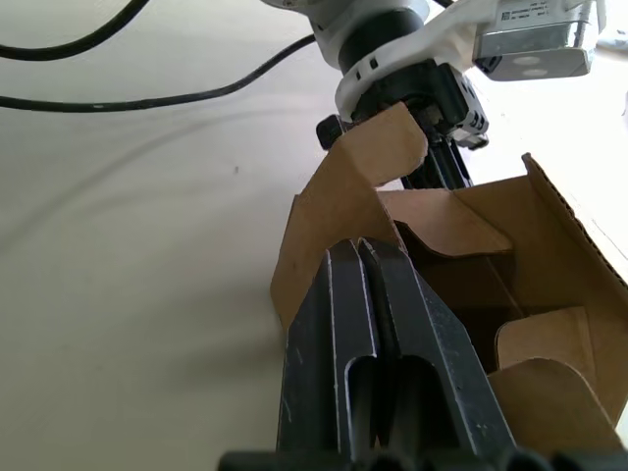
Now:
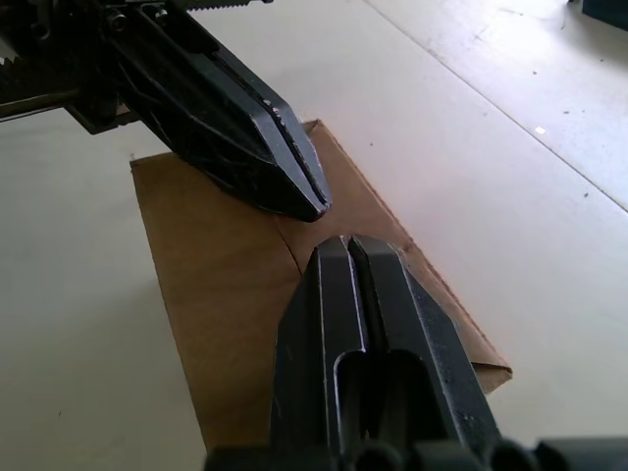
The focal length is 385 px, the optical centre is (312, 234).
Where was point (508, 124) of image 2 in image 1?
hidden
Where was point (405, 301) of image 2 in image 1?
on the gripper
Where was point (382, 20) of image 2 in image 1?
hidden
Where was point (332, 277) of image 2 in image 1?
on the gripper
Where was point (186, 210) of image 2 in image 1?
hidden
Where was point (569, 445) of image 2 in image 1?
on the gripper
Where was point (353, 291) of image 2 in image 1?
on the gripper
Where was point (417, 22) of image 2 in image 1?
[483, 82]
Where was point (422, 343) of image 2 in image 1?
on the gripper
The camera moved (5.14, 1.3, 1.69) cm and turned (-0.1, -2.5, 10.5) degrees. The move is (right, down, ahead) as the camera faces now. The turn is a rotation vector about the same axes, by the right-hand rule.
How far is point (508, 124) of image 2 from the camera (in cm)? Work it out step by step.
In image 1: hidden, so can't triangulate
Depth: about 23.1 cm
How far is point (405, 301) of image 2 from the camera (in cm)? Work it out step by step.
In image 1: it moves with the camera, so can't triangulate
Depth: about 6.8 cm
